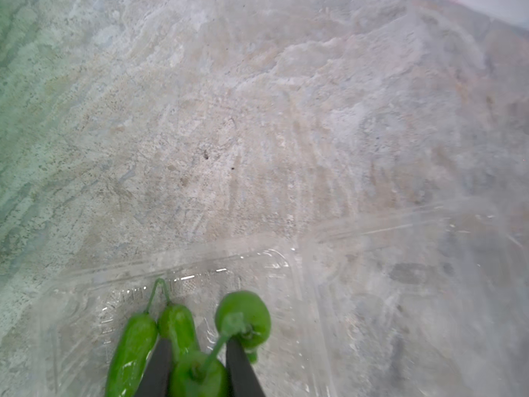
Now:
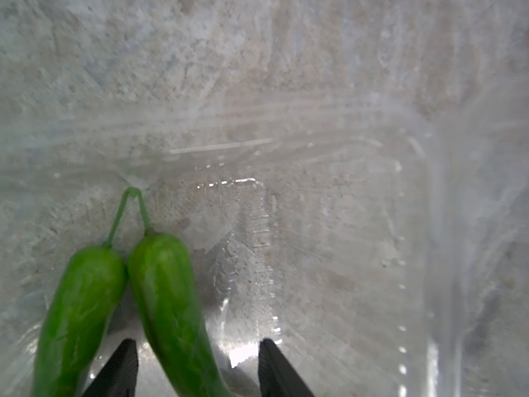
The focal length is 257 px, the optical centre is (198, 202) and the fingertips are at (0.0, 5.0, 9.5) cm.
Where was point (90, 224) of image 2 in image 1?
[133, 301]
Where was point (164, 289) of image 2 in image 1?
[180, 334]
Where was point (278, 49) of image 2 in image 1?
[233, 198]
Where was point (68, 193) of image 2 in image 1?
[123, 284]
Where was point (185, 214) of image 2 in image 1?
[188, 292]
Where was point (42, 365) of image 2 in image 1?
[113, 386]
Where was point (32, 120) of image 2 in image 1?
[106, 244]
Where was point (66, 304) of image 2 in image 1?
[127, 345]
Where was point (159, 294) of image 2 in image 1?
[177, 338]
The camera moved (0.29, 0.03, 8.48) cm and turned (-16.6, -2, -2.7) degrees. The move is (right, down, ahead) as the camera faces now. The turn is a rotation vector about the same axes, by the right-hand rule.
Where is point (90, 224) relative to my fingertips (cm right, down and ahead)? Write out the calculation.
Match in image 1: (133, 301)
Lens distortion: small
Without the rotation = (133, 301) rotated by (16.6, 2, 2.7) degrees = (144, 219)
Shift in x = 144 - 90 = 54 px
Pixels from centre = 144 - 198 = -54 px
Depth = (focal length * move right - pixels from centre * move ahead) / shift = (257 * 0.29 - (-54) * 8.48) / 54 = (74.53 - (-457.92)) / 54 = 532.45 / 54 = 9.9 cm
Right of the camera = (x - centre x) * depth / focal length = (90 - 198) * 9.9 / 257 = -4.2 cm
Down from the camera = (y - centre y) * depth / focal length = (224 - 202) * 9.9 / 257 = 0.8 cm
From the fingertips = (right, down, depth) - fingertips = (-4.2, 0.8, 9.9) - (0.0, 5.0, 9.5) = (-4.2, -4.2, 0.4) cm
Between the fingers? no
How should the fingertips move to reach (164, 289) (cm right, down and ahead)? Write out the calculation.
Match in image 1: (180, 334)
Lens distortion: small, but non-square pixels can throw off triangulation
Depth ~ 8.3 cm
Right of the camera ~ -1.1 cm
Down from the camera ~ 2.6 cm
From the fingertips = (right, down, depth) - fingertips = (-1.1, 2.6, 8.3) - (0.0, 5.0, 9.5) = (-1.1, -2.4, -1.2) cm
Between the fingers? no
